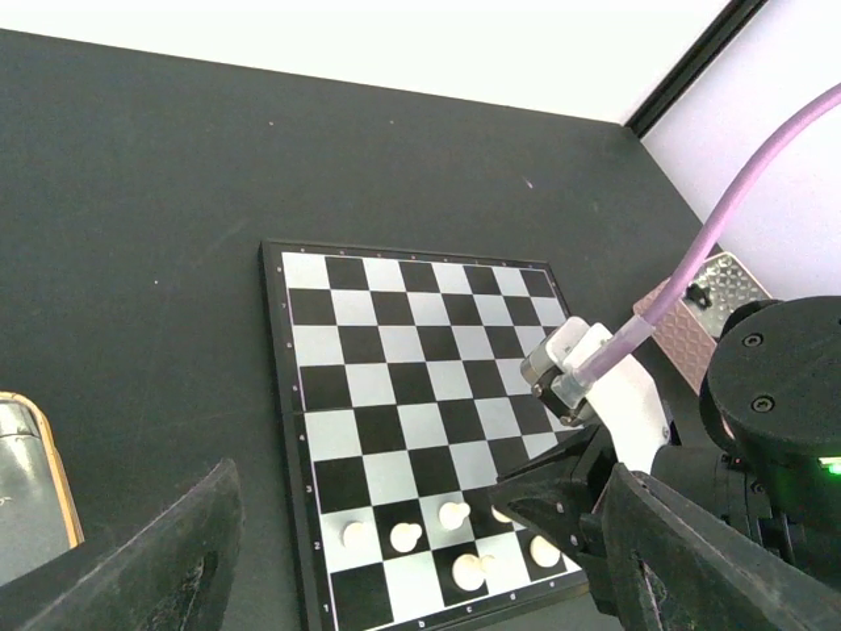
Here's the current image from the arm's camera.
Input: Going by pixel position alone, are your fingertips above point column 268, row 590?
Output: Yes.
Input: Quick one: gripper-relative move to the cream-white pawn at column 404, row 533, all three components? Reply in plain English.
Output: The TCP reaches the cream-white pawn at column 404, row 533 after a tool-frame translation of 0.5in to the left, 6.8in down and 5.8in forward.
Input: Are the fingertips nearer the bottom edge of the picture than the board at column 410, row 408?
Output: Yes.
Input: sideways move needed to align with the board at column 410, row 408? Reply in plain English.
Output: Lining my fingers up with the board takes a sideways move of 0.5in to the left.
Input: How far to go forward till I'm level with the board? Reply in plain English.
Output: In the gripper's forward direction, the gap from the tips to the board measures 8.8in.
